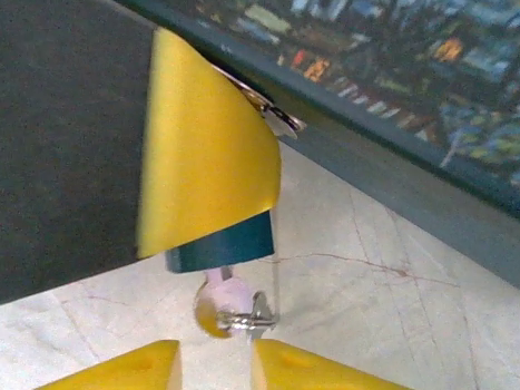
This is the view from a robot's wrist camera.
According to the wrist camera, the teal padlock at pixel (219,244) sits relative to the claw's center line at 3 cm up.
